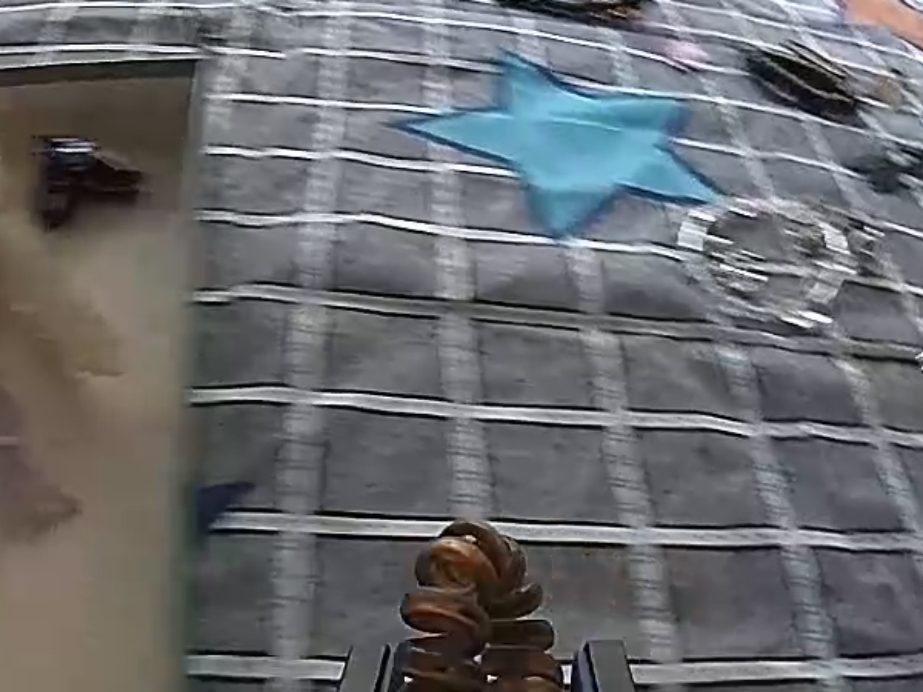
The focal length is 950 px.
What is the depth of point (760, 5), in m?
0.506
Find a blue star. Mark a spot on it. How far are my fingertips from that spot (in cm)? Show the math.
Where the fingertips would meet: at (486, 676), depth ≈ 13.1 cm
Blue star: at (565, 143), depth ≈ 35.5 cm
Ahead = object depth − fingertip depth = 35.5 − 13.1 = 22.4 cm
Right of the fingertips ≈ 3.0 cm
Down from the fingertips ≈ -14.5 cm
Straight-line distance = √(ahead² + right² + down²) = √(22.4² + 3.0² + (-14.5)²) = 26.9 cm
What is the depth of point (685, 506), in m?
0.248
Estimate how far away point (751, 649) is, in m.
0.221
